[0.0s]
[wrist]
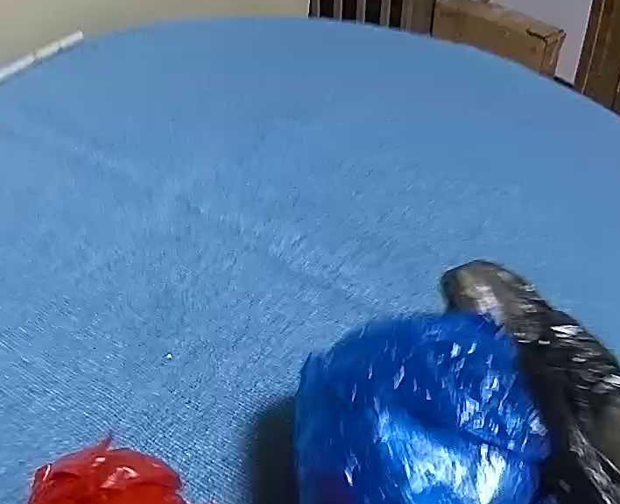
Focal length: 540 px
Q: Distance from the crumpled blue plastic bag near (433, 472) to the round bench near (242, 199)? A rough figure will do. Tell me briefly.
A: Best guess: 188 millimetres.
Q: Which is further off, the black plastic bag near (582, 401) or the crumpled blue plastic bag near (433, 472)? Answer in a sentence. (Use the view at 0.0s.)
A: That's the black plastic bag.
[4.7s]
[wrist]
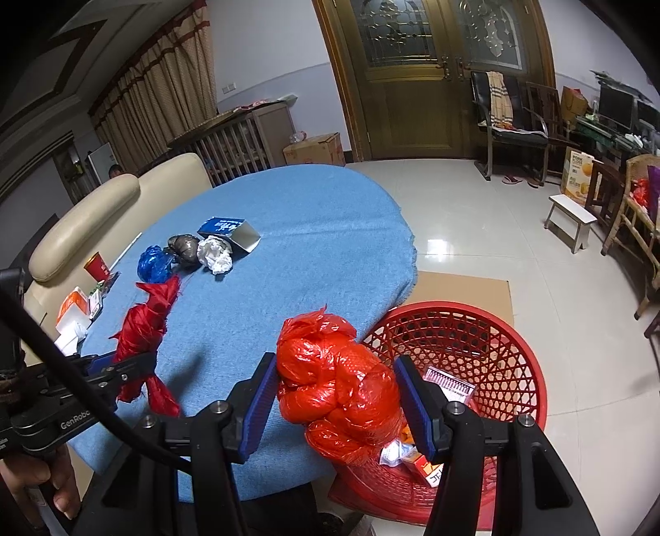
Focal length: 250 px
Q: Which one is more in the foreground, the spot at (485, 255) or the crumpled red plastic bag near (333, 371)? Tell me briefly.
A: The crumpled red plastic bag near (333, 371), I think.
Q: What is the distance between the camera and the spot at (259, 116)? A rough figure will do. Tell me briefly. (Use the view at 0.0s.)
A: 341 millimetres.
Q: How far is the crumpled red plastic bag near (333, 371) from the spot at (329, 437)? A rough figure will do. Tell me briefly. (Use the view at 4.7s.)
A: ~29 millimetres
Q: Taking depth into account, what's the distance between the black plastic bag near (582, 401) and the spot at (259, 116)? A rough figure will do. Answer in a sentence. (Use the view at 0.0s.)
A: It comes to 264 millimetres.
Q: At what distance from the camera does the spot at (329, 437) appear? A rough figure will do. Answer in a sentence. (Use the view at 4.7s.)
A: It's roughly 94 millimetres from the lens.
